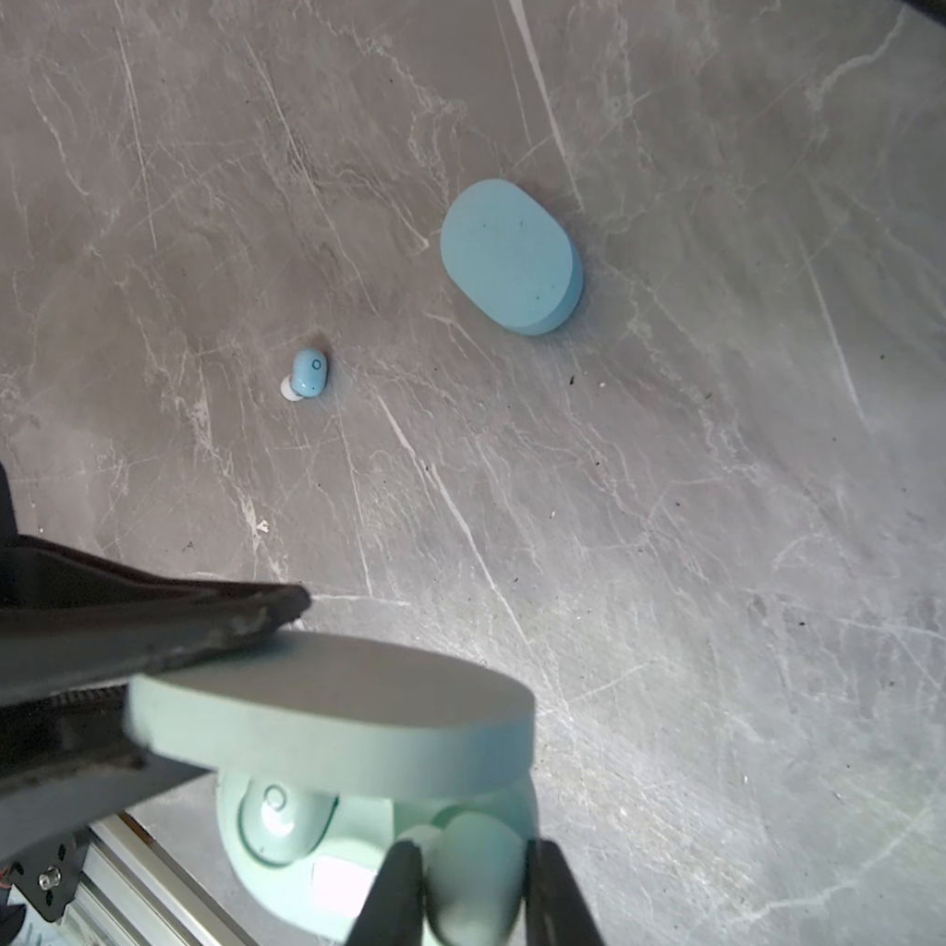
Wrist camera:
Compute the real length of the light blue case at x=513, y=262. Answer in mm. Number only. -> 62
Quick one: depth of the light blue case at x=513, y=262, in mm? Number only. -> 233
